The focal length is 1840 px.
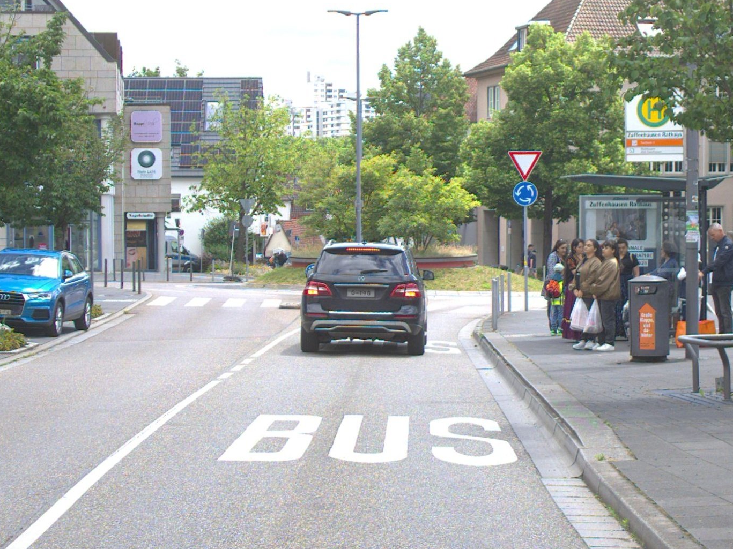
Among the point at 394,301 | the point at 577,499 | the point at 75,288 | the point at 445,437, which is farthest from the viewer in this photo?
the point at 75,288

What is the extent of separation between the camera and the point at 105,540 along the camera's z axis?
391 inches

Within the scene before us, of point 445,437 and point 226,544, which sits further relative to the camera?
point 445,437

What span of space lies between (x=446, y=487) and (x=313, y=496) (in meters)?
1.08

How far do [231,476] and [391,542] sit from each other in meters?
3.17

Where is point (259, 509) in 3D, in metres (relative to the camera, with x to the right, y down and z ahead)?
(-0.66, 1.43, 11.28)

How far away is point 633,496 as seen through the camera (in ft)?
36.9

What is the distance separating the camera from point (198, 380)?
910 inches

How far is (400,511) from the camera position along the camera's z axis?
1130 centimetres

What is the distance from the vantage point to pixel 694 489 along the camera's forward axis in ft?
37.7

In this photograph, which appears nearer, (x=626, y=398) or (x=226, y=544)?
(x=226, y=544)

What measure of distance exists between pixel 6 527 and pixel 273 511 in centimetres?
164

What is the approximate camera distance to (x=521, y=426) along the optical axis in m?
17.3

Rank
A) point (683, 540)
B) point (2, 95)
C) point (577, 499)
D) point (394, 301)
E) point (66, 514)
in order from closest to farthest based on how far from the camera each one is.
point (683, 540) → point (66, 514) → point (577, 499) → point (394, 301) → point (2, 95)

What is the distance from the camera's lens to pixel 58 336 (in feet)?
115

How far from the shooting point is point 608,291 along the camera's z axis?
25628 millimetres

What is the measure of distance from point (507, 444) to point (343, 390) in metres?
5.90

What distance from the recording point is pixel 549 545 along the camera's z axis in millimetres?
10063

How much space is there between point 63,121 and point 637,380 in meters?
11.9

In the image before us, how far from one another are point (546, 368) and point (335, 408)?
5.06 m

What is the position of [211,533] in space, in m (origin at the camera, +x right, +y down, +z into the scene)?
(-0.87, 1.44, 10.24)

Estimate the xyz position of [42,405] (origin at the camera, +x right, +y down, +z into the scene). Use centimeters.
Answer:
(-347, 139, 1954)

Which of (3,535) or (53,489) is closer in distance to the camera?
(3,535)
